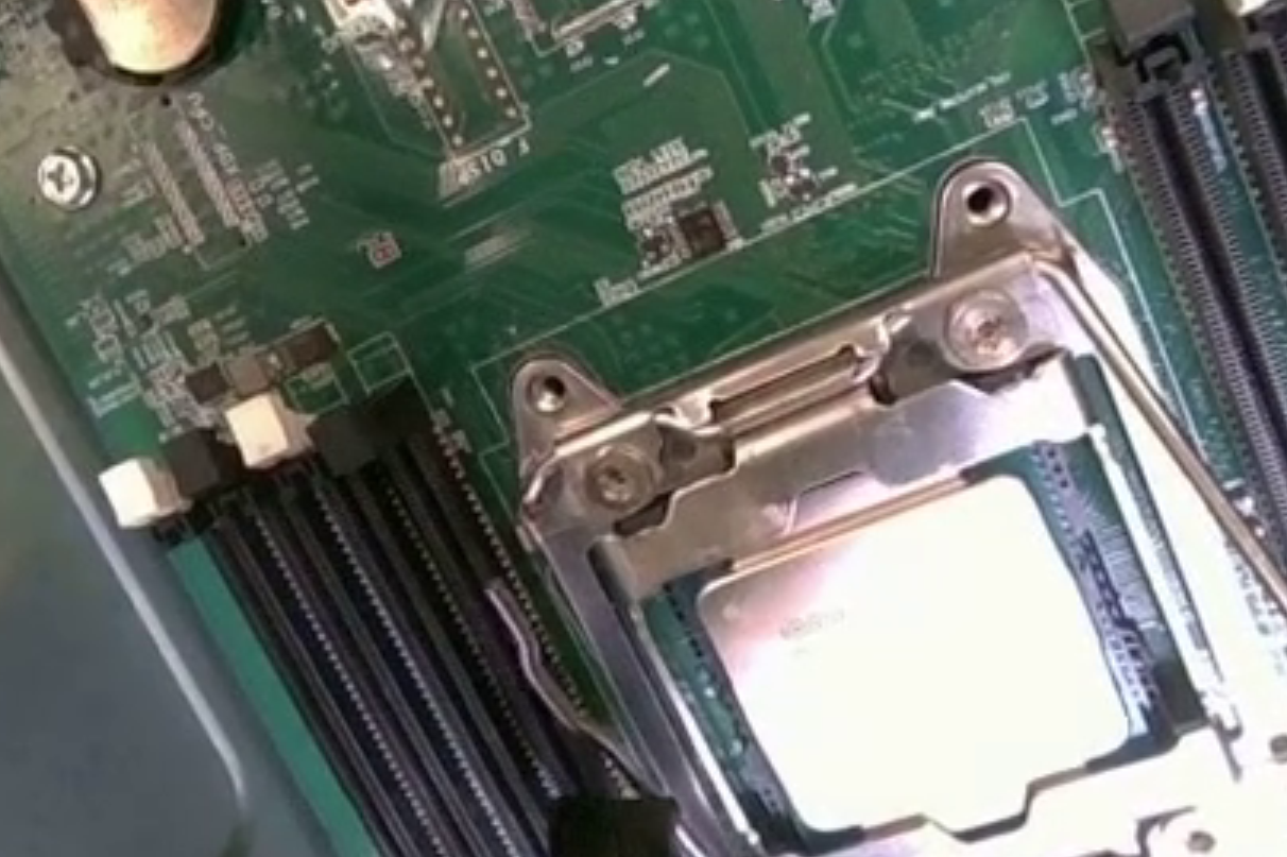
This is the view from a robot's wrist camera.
Question: which way would the cpu have to go, left or right, to be in the middle of the frame horizontally?
(a) right
(b) left
Answer: (b)

Question: Is the cpu narrow enough for gripper fingers that max out at 3 inches?
(a) Yes
(b) No
Answer: (a)

Question: Quick one: in the image, is the cpu down or up from the green motherboard at <549, 87>?
(a) down
(b) up
Answer: (a)

Question: To bring the green motherboard at <549, 87> to the cpu, should the robot move it toward the left or the right side of the image?
(a) left
(b) right
Answer: (b)

